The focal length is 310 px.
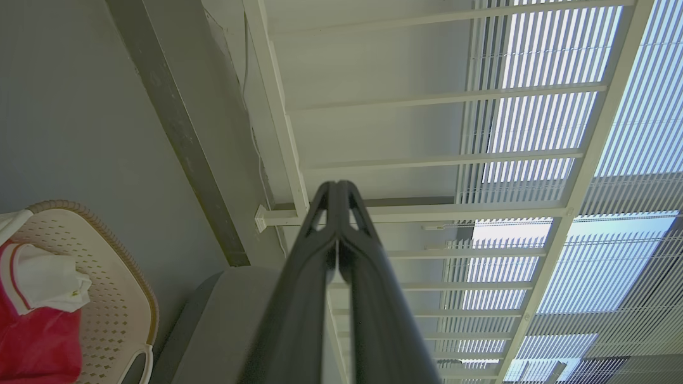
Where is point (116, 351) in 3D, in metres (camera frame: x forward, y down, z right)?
(0.445, 0.238, -0.334)

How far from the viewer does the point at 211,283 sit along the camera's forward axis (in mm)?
742

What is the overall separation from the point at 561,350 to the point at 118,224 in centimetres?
211.3

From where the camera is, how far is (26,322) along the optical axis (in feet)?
1.087

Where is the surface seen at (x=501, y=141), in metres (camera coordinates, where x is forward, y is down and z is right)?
(0.957, -0.155, 0.487)

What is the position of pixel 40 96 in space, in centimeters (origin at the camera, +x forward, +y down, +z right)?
(42.5, -14.4, -45.9)

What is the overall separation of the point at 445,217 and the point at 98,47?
99.1 centimetres

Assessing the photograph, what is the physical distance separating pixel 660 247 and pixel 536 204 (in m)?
0.739

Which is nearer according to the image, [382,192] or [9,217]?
[9,217]

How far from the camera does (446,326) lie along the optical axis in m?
1.442

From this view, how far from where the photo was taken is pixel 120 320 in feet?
1.525

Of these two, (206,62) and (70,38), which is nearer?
(70,38)

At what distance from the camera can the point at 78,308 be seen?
396mm

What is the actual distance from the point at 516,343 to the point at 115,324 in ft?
4.878

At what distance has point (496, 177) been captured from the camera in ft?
3.410

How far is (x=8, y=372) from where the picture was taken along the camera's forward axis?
1.031 feet

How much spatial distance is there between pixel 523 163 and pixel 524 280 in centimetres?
53.5

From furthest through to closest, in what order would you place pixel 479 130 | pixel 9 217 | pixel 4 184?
1. pixel 479 130
2. pixel 4 184
3. pixel 9 217

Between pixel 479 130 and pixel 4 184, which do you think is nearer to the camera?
pixel 4 184

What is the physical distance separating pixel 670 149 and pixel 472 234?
0.727m

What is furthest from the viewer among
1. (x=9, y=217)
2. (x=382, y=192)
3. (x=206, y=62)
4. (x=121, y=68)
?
(x=382, y=192)

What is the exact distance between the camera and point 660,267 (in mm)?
1324

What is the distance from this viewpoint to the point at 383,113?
106.1cm
